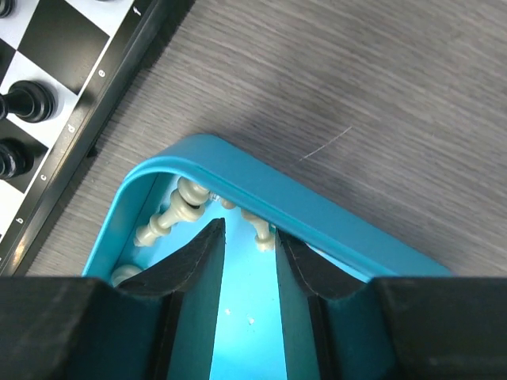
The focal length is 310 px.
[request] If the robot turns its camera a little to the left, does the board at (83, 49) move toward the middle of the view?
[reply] Yes
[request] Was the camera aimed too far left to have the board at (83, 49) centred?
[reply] No
